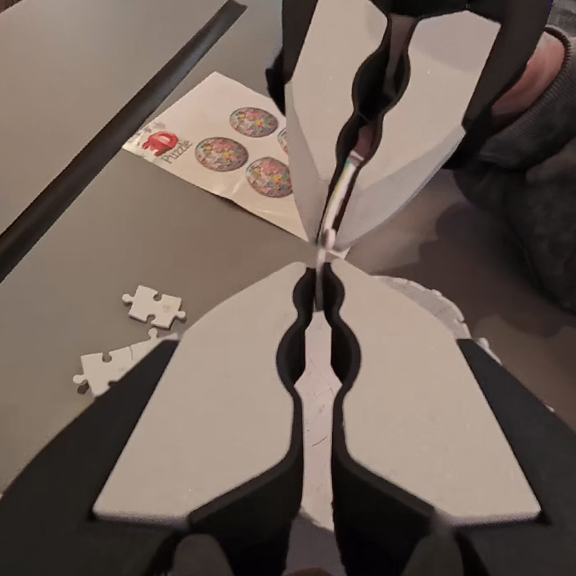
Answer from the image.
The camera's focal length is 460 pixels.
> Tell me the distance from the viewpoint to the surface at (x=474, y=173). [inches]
13.6 in
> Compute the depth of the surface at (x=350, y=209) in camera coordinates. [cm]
14.2 cm
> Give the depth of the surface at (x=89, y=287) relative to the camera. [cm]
32.1 cm
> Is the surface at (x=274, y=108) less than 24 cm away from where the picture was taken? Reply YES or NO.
NO
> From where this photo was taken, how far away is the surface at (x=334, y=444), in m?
0.076 m
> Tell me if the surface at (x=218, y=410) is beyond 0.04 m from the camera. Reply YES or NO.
YES
